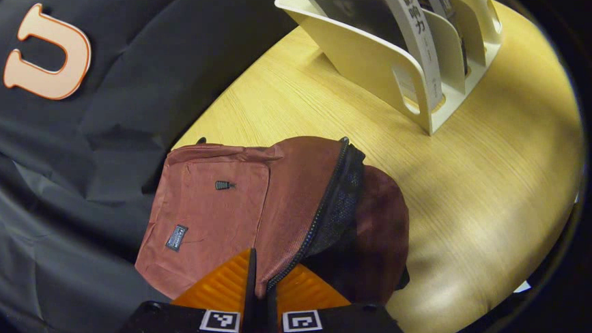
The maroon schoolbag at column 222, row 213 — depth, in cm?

29.1 cm.

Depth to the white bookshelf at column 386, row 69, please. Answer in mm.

202 mm.

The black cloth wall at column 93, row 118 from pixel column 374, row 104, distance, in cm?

73.2 cm.

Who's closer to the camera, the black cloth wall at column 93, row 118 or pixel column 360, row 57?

Pixel column 360, row 57.

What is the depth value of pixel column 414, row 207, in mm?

235 mm.

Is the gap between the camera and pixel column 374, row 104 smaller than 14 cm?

No.

